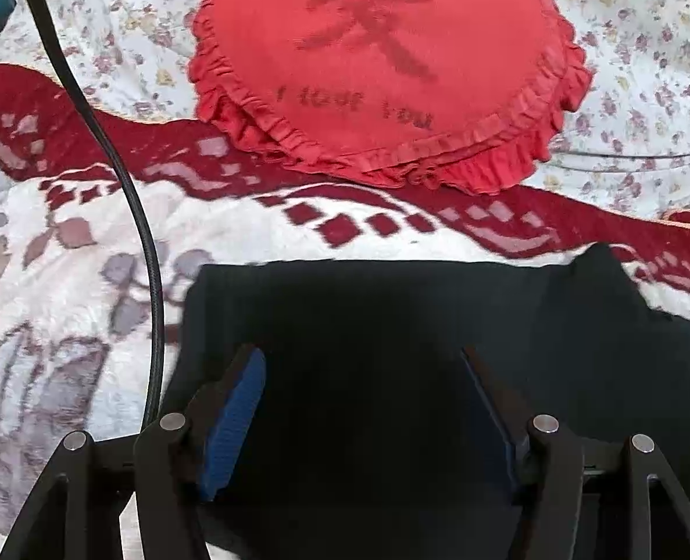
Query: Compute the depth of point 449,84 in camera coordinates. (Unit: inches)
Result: 10.4
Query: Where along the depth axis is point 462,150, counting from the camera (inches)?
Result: 12.0
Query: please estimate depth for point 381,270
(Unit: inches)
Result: 7.1
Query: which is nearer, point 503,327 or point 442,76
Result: point 503,327
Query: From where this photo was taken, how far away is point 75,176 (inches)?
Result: 10.6
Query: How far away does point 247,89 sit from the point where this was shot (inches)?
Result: 11.0
